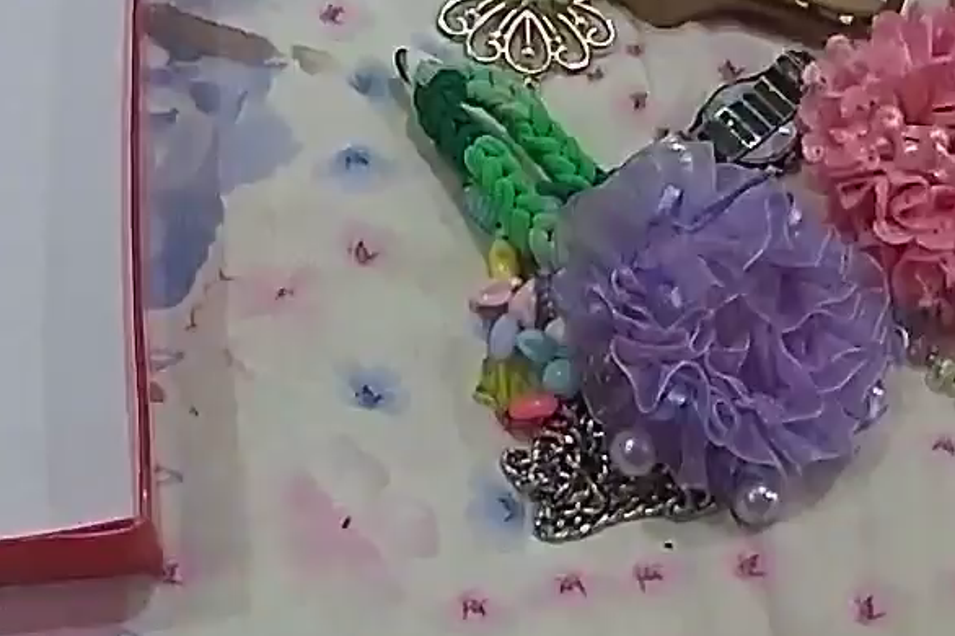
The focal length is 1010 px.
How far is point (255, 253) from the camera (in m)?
0.236
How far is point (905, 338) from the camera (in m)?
0.236
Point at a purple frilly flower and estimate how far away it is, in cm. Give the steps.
Pixel: (737, 343)
Opposite edges: (567, 207), (848, 453)
Span in pixels = √((848 - 567)² + (453 - 207)²) = 373 px
True span ≈ 8.3 cm
Distance from the camera = focal length × true span / span in pixels = 1010 × 8.3 / 373 = 22.5 cm
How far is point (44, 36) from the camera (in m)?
0.260
